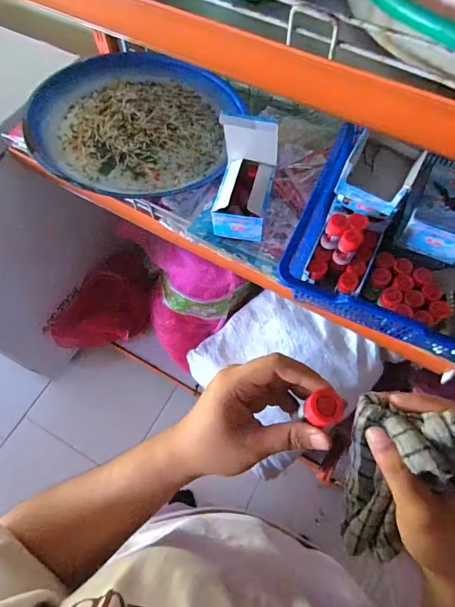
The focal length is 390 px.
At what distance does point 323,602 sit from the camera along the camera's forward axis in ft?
0.95

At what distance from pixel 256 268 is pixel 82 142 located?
1.274 feet

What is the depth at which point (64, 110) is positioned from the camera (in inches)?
28.23

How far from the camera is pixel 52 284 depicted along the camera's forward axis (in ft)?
3.80

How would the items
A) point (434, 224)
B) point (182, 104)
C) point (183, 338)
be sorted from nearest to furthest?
point (434, 224) → point (182, 104) → point (183, 338)

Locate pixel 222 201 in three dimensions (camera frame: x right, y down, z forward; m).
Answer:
(-0.007, -0.144, 0.547)

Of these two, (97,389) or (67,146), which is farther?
(97,389)

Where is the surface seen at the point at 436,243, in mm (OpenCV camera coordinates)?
(264, -76, 488)

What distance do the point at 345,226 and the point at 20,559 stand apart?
1.513ft

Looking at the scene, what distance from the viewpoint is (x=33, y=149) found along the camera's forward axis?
24.41 inches

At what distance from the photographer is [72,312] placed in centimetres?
124.8

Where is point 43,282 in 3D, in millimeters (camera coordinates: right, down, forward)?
(-537, -62, 1129)

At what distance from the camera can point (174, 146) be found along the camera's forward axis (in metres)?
0.69

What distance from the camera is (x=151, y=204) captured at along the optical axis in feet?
2.12

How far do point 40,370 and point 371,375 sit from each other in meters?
0.98

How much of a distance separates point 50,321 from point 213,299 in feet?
1.78

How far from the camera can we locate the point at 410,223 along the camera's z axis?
48.8cm

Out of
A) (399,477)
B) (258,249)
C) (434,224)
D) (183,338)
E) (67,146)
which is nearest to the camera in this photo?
(399,477)

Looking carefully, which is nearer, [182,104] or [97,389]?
[182,104]

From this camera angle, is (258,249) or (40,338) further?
(40,338)

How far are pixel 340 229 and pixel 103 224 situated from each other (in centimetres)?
87.2

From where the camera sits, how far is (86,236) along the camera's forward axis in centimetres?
115.6

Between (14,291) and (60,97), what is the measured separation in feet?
1.85
